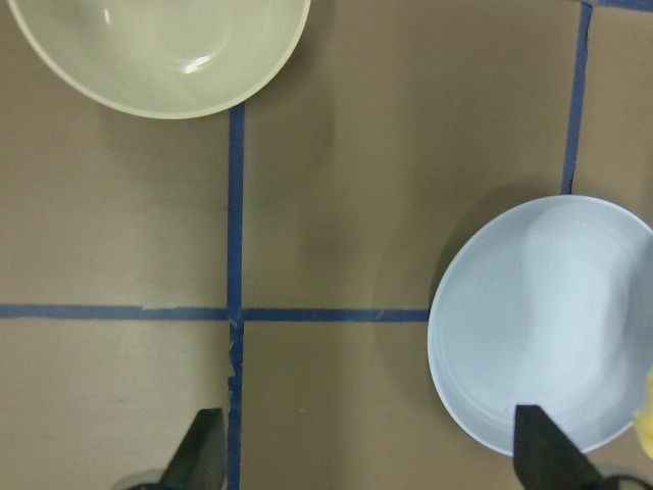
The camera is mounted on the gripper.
Question: Depth to pixel (638, 372), please. (in inches) Use a full sentence.
Answer: From the viewpoint of this photo, pixel (638, 372) is 14.6 in away.

Question: what is distance of pixel (517, 22) to the camera
(in inches) Tell me briefly.
Answer: Measured from the camera, pixel (517, 22) is 13.2 in away.

Question: What's the distance from my viewpoint to pixel (240, 311) in inches? Tell me briefly.
Answer: The camera's distance to pixel (240, 311) comes out to 13.2 in.

Question: I want to know how far pixel (68, 446) is from the camera. (in inches) Use a full sentence.
Answer: From where the picture was taken, pixel (68, 446) is about 13.1 in away.

Question: Say the depth of pixel (39, 143). (in inches) Use a full sentence.
Answer: From the viewpoint of this photo, pixel (39, 143) is 12.0 in away.

